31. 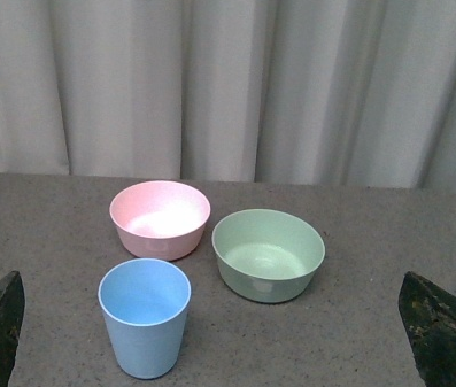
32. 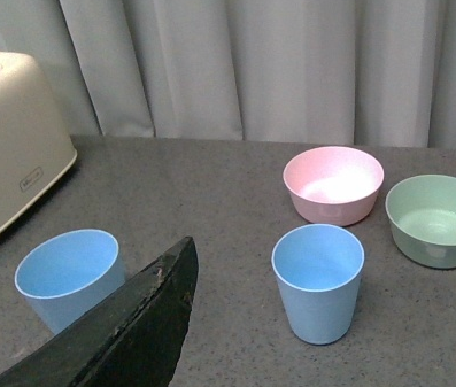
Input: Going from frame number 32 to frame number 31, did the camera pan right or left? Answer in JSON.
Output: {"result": "right"}
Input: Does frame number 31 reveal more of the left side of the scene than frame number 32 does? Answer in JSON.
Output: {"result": "no"}
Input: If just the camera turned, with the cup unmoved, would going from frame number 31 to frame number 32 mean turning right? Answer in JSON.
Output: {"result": "no"}
